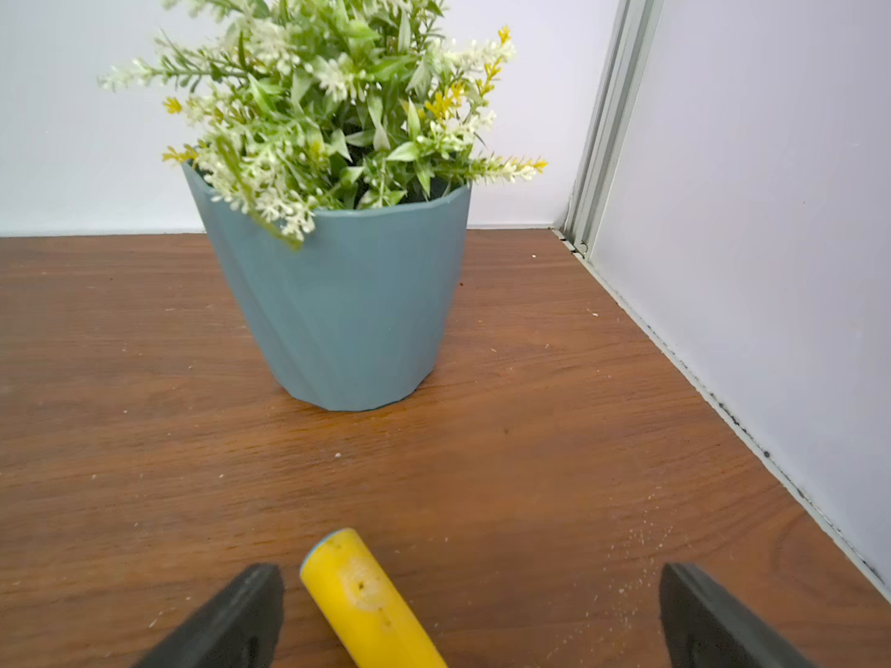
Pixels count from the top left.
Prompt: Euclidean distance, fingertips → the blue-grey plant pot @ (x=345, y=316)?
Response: Close to 0.129 meters.

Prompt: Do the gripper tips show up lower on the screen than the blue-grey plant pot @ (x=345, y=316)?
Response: Yes.

